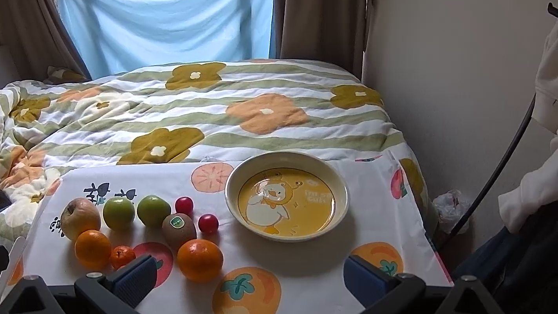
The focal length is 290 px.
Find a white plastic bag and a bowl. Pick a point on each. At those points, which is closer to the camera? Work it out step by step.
White plastic bag: at (452, 204), depth ≈ 81.6 cm
Bowl: at (287, 196), depth ≈ 50.0 cm
Compare the depths: 50.0 < 81.6
Closer: bowl
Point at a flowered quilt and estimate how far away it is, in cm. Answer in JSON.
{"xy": [34, 132], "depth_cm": 101.1}
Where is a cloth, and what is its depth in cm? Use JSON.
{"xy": [322, 15], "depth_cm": 137.5}
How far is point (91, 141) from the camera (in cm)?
100.5
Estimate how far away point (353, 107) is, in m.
1.06
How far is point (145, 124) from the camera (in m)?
1.05
